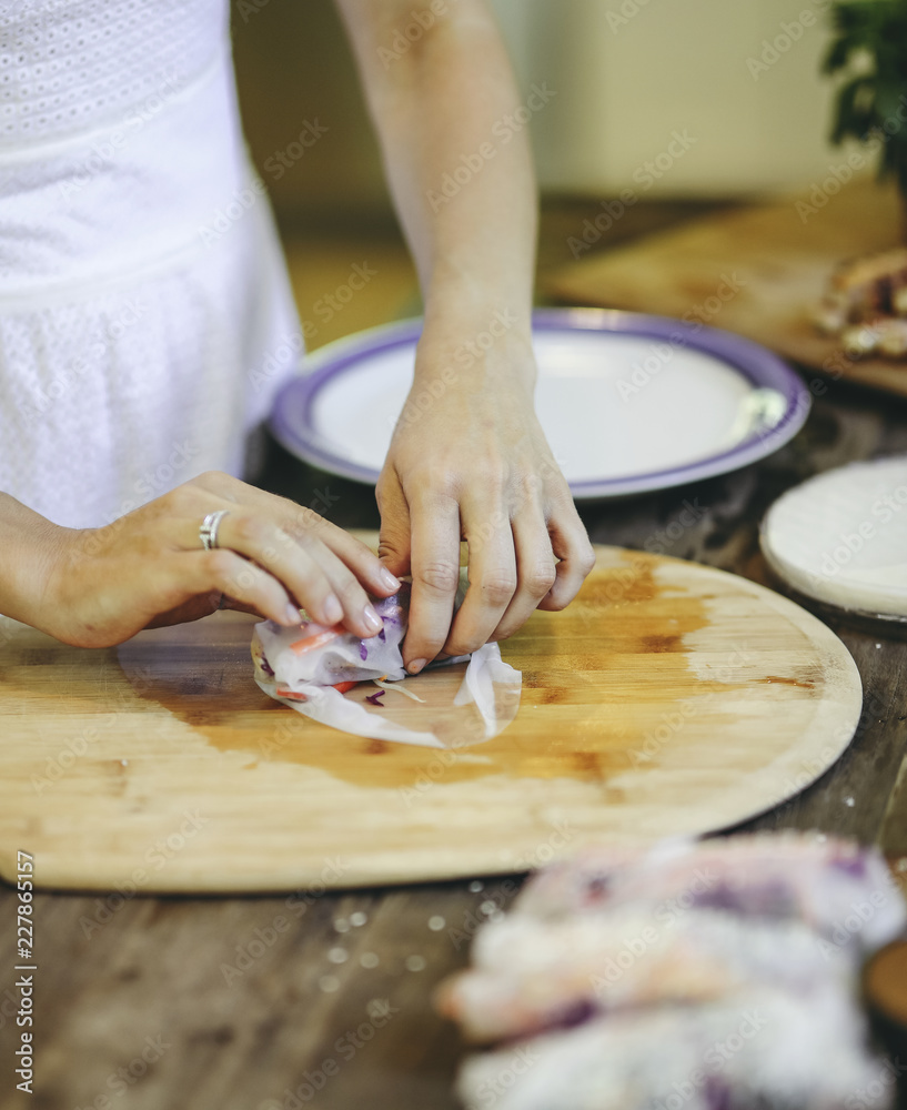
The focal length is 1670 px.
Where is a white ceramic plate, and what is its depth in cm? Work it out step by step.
Position in the image: (582, 402)
Edge pixels: (275, 406), (808, 402)
Size in the image = sqrt((808 - 275)^2 + (406 - 402)^2) = 533 px
True size ≈ 27.3 cm
Depth = focal length * true size / size in the image = 1670 * 27.3 / 533 = 85.5 cm
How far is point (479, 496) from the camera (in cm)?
66.9
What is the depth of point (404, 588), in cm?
68.5
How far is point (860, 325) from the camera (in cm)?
90.3
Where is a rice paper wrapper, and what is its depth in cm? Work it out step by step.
Position in the image: (390, 712)
Edge pixels: (252, 656), (516, 709)
Size in the image = sqrt((516 - 252)^2 + (709 - 656)^2) = 269 px
True size ≈ 10.7 cm
Depth = focal length * true size / size in the image = 1670 * 10.7 / 269 = 66.4 cm
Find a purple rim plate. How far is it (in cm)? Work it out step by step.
Position in the image: (563, 322)
Edge pixels: (279, 393), (807, 393)
Size in the image = 807 - 279 = 528 px
True size ≈ 27.0 cm
Depth = focal length * true size / size in the image = 1670 * 27.0 / 528 = 85.4 cm
